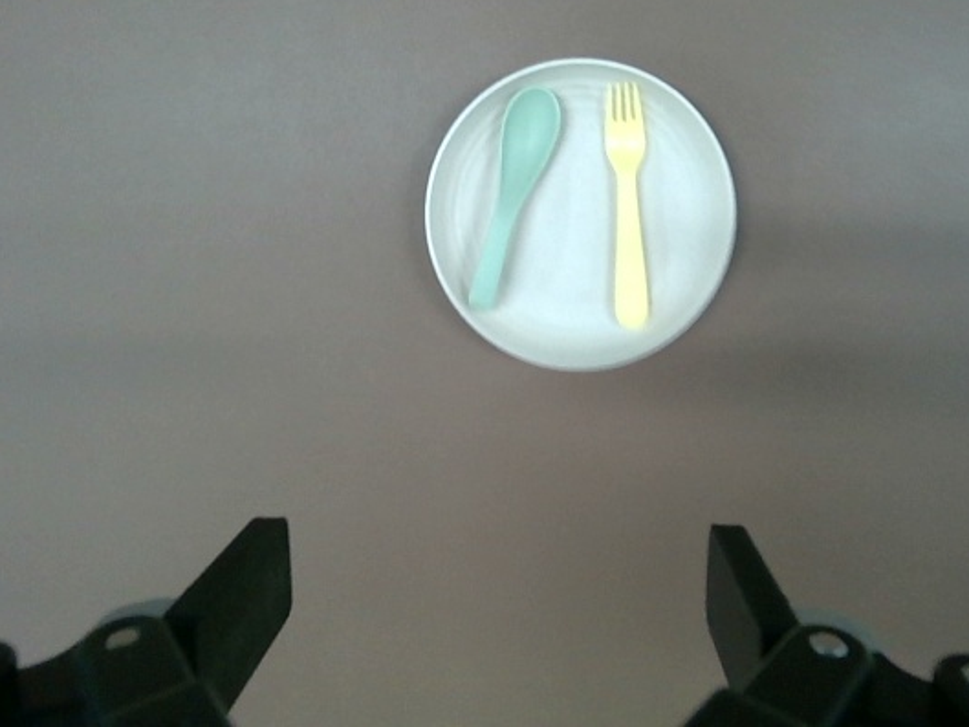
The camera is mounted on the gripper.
**Question:** With depth held fixed, what translation aligns the gripper with the fork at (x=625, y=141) in inches? Round it. Number only. Use signs: + is left and down.
**Answer:** (-2, -5)

**Question:** gripper pushed 20 in where it points... still short of the plate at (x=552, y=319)? True or false?
**Answer:** False.

**Question:** Please say if the plate is on the left or right of the tool.
**Answer:** right

**Question:** The gripper tips — how far from the spoon at (x=532, y=118) in inches? Round it. Number only.
**Answer:** 13

**Question:** Does the TCP fall short of the fork after 30 in along its heading? True or false?
**Answer:** False.

